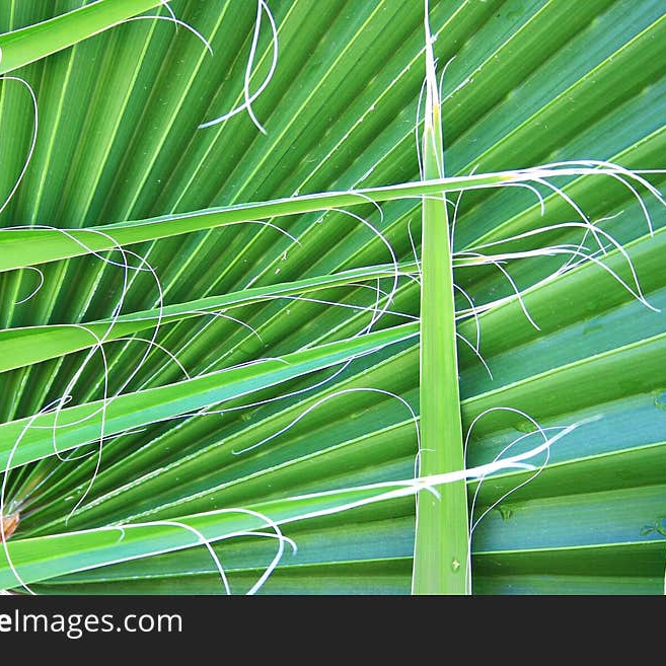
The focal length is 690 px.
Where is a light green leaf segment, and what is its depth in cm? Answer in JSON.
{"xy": [440, 379], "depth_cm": 52.6}
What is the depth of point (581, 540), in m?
0.556
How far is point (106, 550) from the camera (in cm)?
43.7
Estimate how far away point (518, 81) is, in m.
0.596
